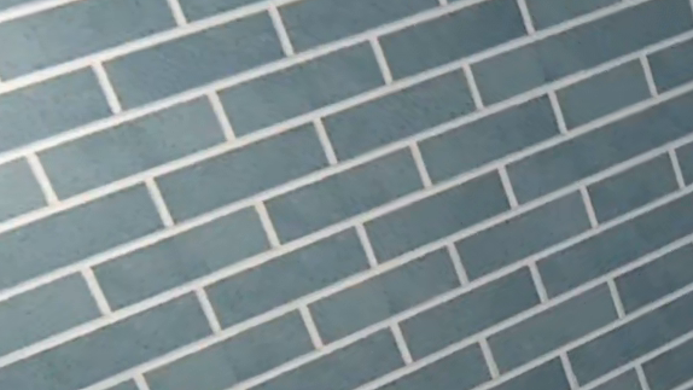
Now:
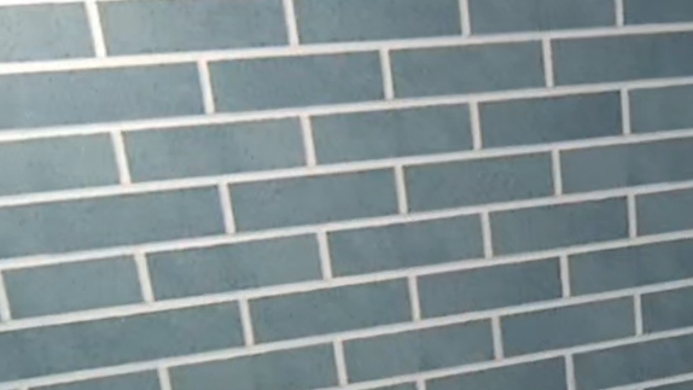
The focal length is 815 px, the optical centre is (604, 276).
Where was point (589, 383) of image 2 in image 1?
[559, 286]
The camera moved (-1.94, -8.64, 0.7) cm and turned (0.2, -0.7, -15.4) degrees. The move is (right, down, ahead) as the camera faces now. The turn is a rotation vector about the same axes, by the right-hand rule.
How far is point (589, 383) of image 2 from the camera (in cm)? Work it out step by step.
In image 1: (559, 286)
Lens distortion: small, but non-square pixels can throw off triangulation
Depth by eye ≈ 71.1 cm
